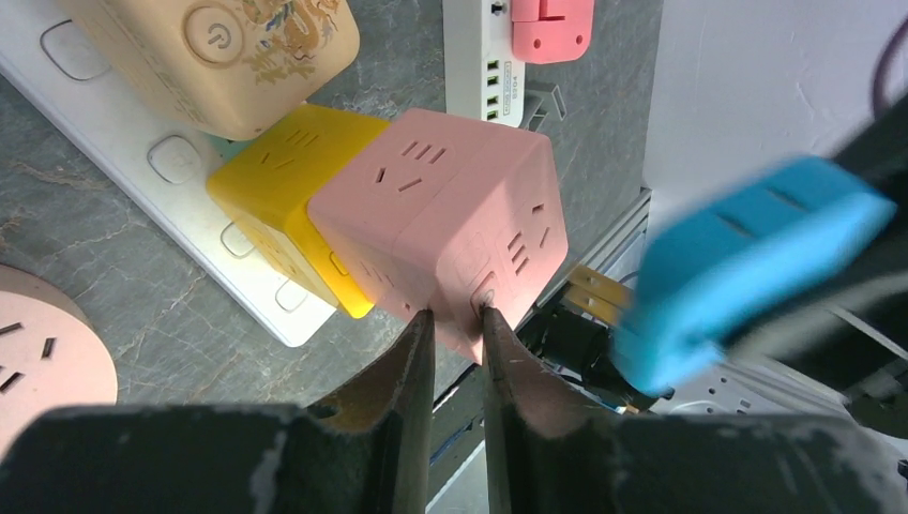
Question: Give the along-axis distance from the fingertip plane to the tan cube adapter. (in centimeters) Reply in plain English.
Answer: The fingertips would draw level with the tan cube adapter after a forward move of 3.4 cm.

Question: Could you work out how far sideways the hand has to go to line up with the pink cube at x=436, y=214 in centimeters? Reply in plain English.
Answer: Compared with the fingertips, the pink cube at x=436, y=214 sits off to the side by 0.5 cm left.

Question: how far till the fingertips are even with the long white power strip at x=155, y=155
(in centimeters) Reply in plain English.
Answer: Along the gripper's pointing direction, the long white power strip at x=155, y=155 lies ahead of the fingertips by 5.3 cm.

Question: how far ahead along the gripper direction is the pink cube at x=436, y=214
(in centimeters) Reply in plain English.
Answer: The gripper's remaining advance to be level with the pink cube at x=436, y=214 is 1.1 cm.

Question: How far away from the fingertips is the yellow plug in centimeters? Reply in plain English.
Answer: The yellow plug is located 8.3 cm from the end effector's fingertips.

